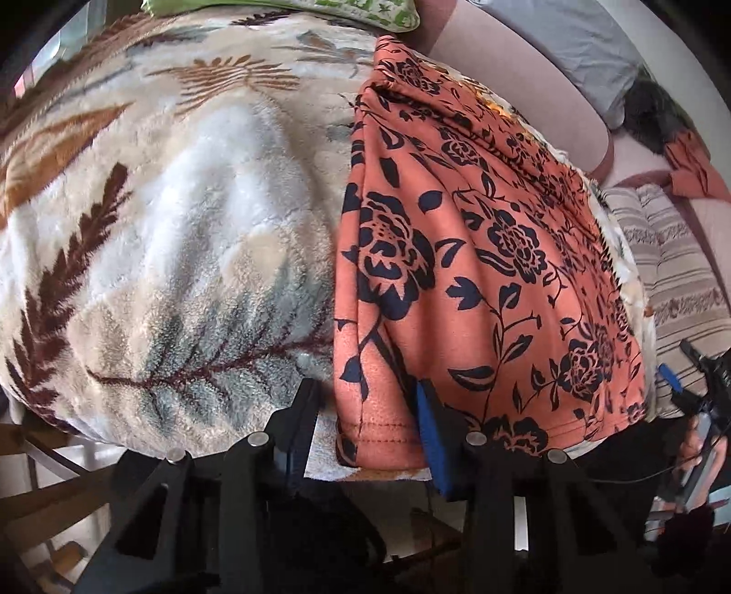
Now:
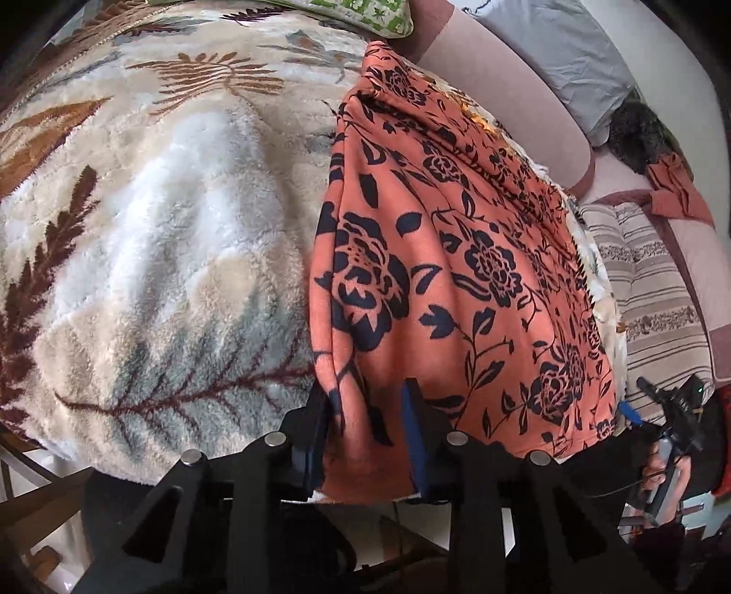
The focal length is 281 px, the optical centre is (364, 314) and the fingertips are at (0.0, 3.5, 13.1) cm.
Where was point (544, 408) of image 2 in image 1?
[574, 386]
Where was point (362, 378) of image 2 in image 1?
[390, 346]
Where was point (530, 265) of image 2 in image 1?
[554, 244]
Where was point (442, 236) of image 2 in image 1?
[464, 214]
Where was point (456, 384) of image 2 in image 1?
[485, 355]
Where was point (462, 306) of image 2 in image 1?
[487, 281]
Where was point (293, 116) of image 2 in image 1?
[312, 109]
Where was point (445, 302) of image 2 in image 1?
[471, 275]
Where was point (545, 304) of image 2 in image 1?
[571, 282]
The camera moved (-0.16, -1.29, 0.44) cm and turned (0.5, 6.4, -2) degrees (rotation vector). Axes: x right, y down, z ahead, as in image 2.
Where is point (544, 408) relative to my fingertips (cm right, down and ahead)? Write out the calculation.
In image 1: (574, 386)
Lens distortion: too large to triangulate
Depth ≈ 20.0 cm
Right of the camera ≈ 15.8 cm
Down from the camera ≈ 8.3 cm
Offset = (right, down, depth) - fingertips = (15.8, 8.3, 20.0) - (0.0, 3.5, 13.1) = (15.8, 4.8, 6.9) cm
Between the fingers? no
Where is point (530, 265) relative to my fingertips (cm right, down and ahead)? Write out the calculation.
In image 1: (554, 244)
Lens distortion: too large to triangulate
Depth ≈ 23.0 cm
Right of the camera ≈ 15.7 cm
Down from the camera ≈ -4.6 cm
Offset = (right, down, depth) - fingertips = (15.7, -4.6, 23.0) - (0.0, 3.5, 13.1) = (15.7, -8.1, 9.9) cm
Between the fingers? no
